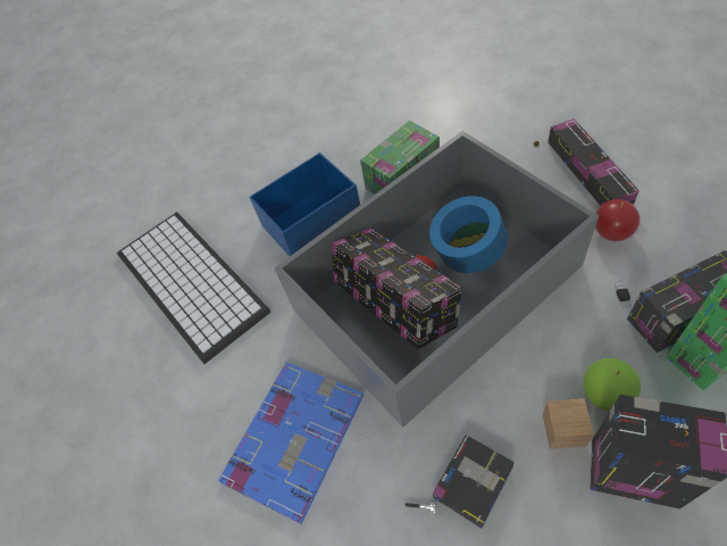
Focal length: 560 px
Q: Please tell me the depth of the bin seen at [302, 200] as seen from the camera. Measure in cm.
A: 102.9 cm
Q: Which is nearer to us in this shot, the spot at pixel [298, 515] or the spot at pixel [387, 215]?
A: the spot at pixel [298, 515]
Q: distance from camera to the book seen at [292, 441] (cm)?
A: 76.8 cm
Q: Range to the box seen at [473, 480] (cm)?
A: 69.3 cm
Q: Estimate, in the real 3D scene, the distance from the book seen at [292, 441] to the box seen at [473, 480]. Measure in cm.
A: 24.6 cm
Q: Is the spot at pixel [336, 151] at a shallower depth than the spot at pixel [556, 429]? Write 1 for yes and 0 for no.
A: 0
Q: Does the spot at pixel [46, 330] appear closer to the camera than the spot at pixel [393, 389] in this picture? Write 1 for yes and 0 for no.
A: 0
Q: Can you tell how far the spot at pixel [397, 278] is from the camera (cm)?
A: 75.3 cm
